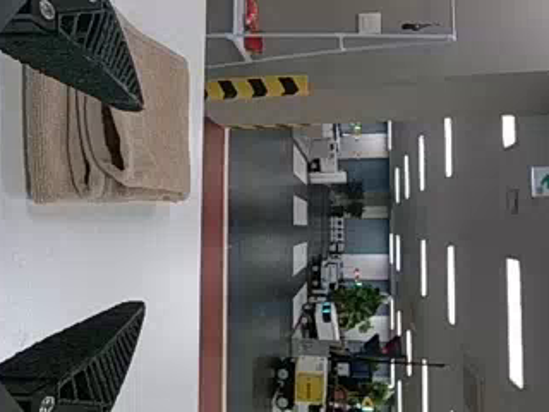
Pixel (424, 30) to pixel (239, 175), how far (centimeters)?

215.8 cm.

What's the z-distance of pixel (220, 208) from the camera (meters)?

3.140 m.

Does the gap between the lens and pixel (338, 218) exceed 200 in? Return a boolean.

True

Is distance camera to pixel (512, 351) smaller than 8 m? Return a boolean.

True

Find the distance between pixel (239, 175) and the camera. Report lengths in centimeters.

369.7 cm.

